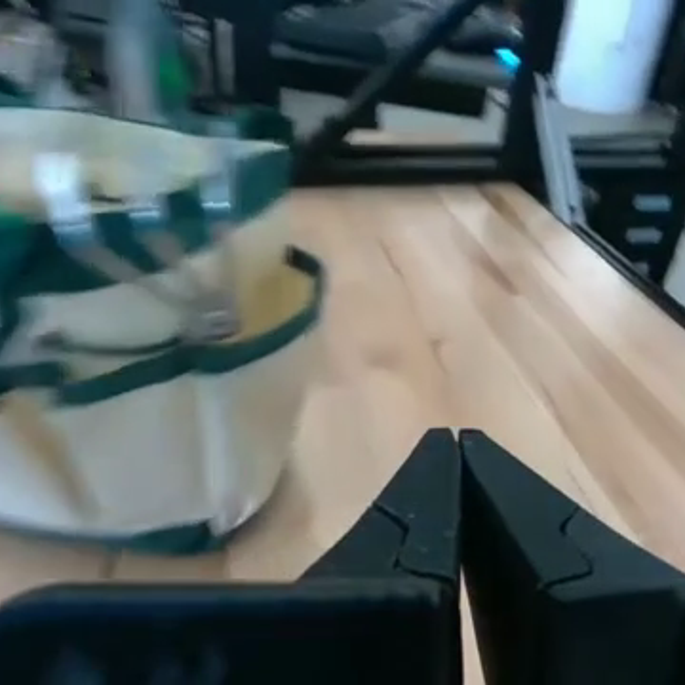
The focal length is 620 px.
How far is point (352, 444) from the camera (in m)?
0.317
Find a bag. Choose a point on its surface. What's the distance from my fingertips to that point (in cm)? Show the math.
Where the fingertips would meet: at (458, 455), depth ≈ 11.0 cm
Bag: at (8, 396), depth ≈ 17.5 cm
Ahead = object depth - fingertip depth = 17.5 - 11.0 = 6.5 cm
Right of the fingertips ≈ -12.2 cm
Down from the fingertips ≈ -0.5 cm
Straight-line distance = sqrt(ahead^2 + right^2 + down^2) = sqrt(6.5^2 + (-12.2)^2 + (-0.5)^2) = 13.8 cm
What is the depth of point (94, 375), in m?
0.177
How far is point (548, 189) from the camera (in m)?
0.622
